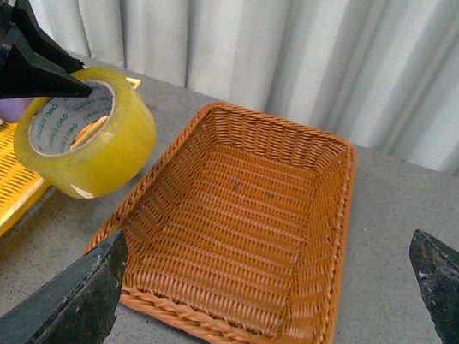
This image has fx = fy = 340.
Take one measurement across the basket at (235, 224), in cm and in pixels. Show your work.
Physical size ≈ 24.1 cm
Opposite edges: (128, 196), (342, 262)
Size in the image = sqrt((342 - 128)^2 + (262 - 196)^2) = 224 px
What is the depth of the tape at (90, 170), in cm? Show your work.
Physical size ≈ 10.2 cm
Opposite edges: (36, 171), (140, 99)
Size in the image = sqrt((140 - 36)^2 + (171 - 99)^2) = 126 px
Depth = focal length * physical size / size in the image = 340 * 10.2 / 126 = 27.5 cm
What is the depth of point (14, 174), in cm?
46.6
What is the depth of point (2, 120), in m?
0.529
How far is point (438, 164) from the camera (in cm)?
60.9
